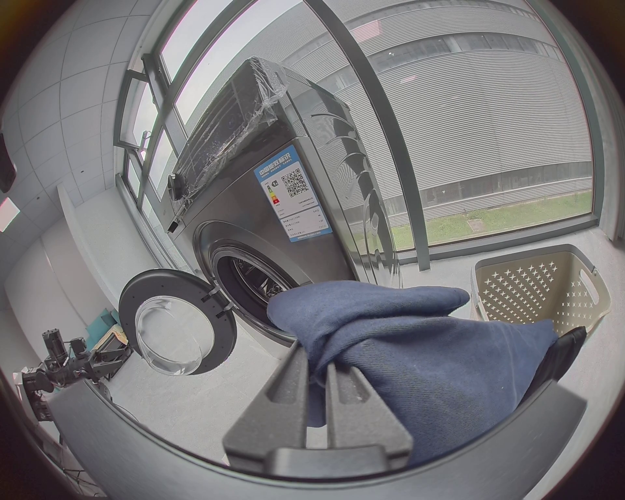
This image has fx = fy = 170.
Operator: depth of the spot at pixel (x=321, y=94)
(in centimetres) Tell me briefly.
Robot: The spot at pixel (x=321, y=94) is at a depth of 23.4 centimeters.
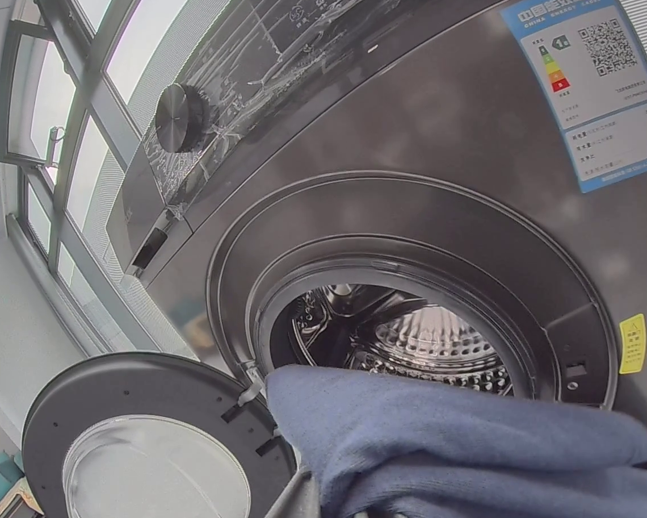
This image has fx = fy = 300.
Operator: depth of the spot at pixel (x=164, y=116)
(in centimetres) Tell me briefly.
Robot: The spot at pixel (x=164, y=116) is at a depth of 23.2 centimeters.
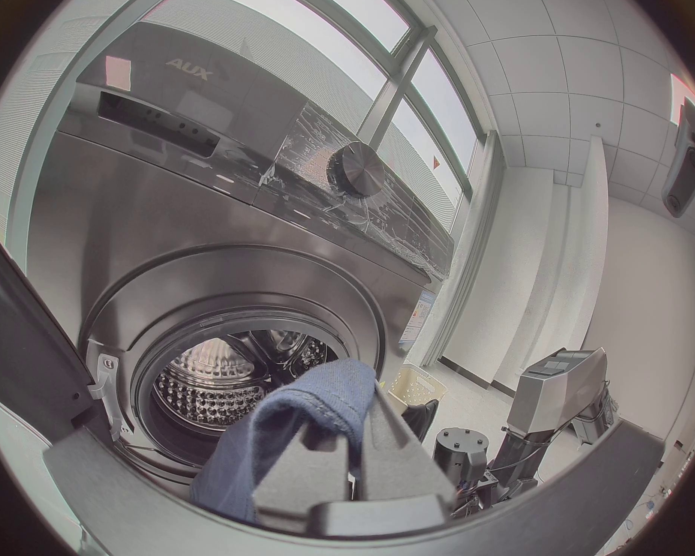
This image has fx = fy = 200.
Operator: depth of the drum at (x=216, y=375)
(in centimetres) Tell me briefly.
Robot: The drum at (x=216, y=375) is at a depth of 44.2 centimeters.
